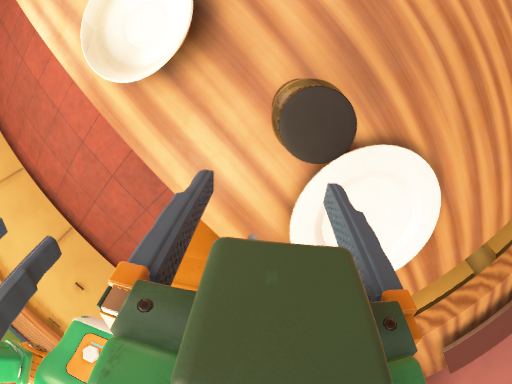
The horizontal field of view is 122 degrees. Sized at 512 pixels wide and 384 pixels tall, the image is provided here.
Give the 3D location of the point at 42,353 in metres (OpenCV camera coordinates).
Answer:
(-0.379, 0.287, 0.232)

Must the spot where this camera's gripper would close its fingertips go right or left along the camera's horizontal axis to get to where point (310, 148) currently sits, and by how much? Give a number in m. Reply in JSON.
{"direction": "right", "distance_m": 0.034}

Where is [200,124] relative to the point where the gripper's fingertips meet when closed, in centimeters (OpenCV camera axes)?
(-8.4, -8.6, 13.5)

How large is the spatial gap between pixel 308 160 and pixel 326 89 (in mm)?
60

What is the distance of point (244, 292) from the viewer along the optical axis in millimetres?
37

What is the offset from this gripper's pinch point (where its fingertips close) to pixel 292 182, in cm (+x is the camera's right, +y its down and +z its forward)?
(4.1, -1.0, 16.5)

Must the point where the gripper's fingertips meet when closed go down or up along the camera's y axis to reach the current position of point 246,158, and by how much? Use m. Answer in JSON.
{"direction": "up", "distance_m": 0.042}

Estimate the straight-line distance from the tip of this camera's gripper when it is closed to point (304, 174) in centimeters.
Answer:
16.9

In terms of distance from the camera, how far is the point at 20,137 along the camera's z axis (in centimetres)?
130.5

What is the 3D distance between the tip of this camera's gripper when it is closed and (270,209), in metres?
0.190

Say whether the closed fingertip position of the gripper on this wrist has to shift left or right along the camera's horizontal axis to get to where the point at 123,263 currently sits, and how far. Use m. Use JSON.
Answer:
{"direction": "left", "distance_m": 0.058}

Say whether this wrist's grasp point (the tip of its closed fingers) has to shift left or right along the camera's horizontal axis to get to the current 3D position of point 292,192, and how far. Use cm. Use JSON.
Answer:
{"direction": "right", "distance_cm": 4.2}

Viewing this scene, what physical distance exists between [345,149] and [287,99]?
2.45 inches

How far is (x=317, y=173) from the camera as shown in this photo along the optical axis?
30.5 centimetres

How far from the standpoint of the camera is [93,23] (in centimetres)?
20.8

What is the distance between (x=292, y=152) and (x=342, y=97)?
0.060 m

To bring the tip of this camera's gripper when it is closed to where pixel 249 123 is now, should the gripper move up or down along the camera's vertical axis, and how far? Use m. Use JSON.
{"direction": "up", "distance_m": 0.084}

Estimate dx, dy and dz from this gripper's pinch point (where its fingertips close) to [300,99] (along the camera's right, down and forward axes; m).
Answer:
(0.024, -0.067, 0.002)

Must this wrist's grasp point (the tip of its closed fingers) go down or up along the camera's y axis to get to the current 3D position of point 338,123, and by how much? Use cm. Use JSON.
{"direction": "up", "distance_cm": 5.0}

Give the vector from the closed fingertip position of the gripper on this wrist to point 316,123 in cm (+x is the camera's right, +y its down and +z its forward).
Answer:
(3.7, -5.0, 1.0)
